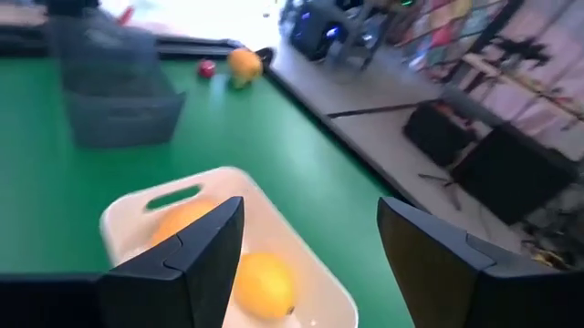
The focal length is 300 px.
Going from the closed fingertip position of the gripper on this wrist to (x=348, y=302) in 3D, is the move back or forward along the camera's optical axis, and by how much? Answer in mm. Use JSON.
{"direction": "forward", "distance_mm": 142}

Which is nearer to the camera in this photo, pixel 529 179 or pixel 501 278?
pixel 501 278

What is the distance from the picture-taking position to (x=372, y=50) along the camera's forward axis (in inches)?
133.09

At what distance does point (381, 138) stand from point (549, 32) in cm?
205.7

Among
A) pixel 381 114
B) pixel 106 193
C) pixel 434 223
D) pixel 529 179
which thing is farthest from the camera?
pixel 381 114

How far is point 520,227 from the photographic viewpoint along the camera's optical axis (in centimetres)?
239.0

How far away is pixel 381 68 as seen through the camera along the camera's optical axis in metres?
4.00

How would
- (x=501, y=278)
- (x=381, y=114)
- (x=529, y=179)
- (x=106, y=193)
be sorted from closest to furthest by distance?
(x=501, y=278)
(x=106, y=193)
(x=529, y=179)
(x=381, y=114)

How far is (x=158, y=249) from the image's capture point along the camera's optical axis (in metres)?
0.07

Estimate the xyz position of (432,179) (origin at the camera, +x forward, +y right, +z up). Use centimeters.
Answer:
(237.1, 113.9, -11.4)

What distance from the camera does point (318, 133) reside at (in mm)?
597

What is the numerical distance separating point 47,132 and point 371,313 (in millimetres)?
446

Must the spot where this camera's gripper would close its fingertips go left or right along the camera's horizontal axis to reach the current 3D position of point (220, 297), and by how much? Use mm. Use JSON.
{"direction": "left", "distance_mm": 30}

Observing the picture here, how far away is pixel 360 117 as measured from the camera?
2.71 meters

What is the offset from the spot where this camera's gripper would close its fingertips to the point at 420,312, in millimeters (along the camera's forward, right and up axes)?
(-23, 27, -25)

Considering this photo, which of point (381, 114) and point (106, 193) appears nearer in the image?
point (106, 193)

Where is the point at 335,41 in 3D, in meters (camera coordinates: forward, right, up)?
(3.147, 0.468, 1.319)

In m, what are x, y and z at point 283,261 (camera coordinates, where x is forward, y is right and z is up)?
(0.296, -0.008, -0.096)

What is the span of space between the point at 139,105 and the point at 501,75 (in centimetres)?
262.1

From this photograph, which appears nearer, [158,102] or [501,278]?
[501,278]

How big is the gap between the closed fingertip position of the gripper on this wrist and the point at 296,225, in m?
0.30

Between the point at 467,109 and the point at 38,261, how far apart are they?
2.78 m

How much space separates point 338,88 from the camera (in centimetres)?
294.5

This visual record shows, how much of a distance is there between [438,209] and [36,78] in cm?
222.9

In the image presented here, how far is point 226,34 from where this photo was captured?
80.8cm

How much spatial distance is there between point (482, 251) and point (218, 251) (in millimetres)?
63

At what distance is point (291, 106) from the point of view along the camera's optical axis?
2.103 ft
